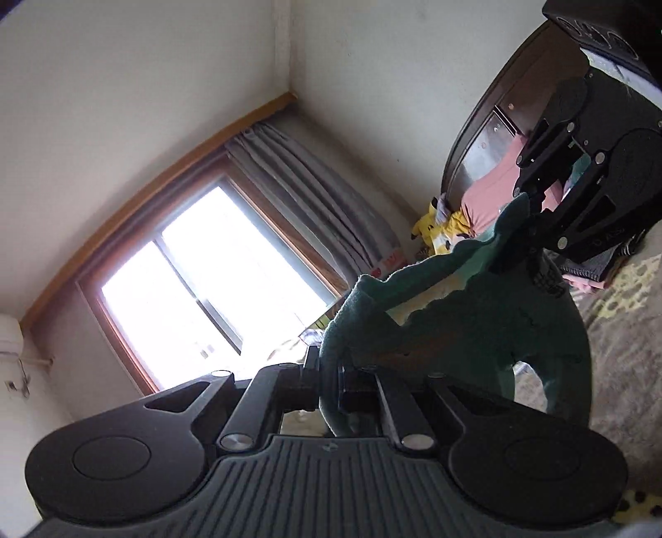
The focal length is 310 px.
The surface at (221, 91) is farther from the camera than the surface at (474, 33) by 1.0 meters.
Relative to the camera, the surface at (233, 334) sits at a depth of 2.0 meters.
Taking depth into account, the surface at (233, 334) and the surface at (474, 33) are 2.1 meters apart.
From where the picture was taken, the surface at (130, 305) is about 1.9 meters away.
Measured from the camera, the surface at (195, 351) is 1.9 meters away.
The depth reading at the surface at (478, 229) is 1.3 meters.
